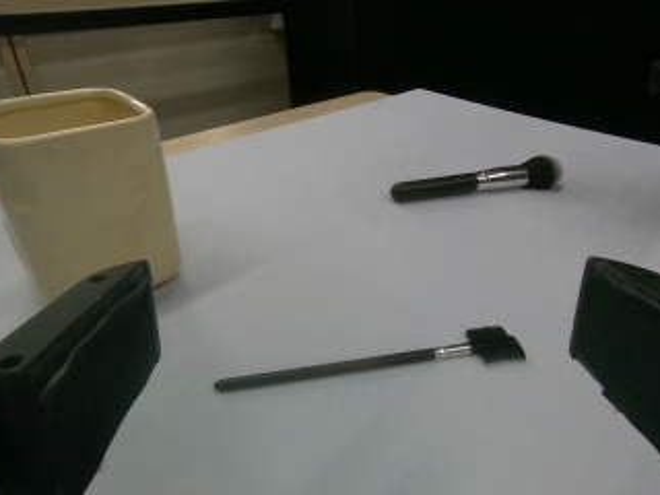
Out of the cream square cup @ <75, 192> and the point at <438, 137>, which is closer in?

The cream square cup @ <75, 192>

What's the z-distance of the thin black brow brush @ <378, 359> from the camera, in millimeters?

Approx. 236 millimeters

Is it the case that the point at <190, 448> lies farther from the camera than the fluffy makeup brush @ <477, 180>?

No

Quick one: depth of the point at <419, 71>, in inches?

Approx. 52.4 inches

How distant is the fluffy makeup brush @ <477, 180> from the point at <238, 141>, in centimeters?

Approx. 26.5 centimeters

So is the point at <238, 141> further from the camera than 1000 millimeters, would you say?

No

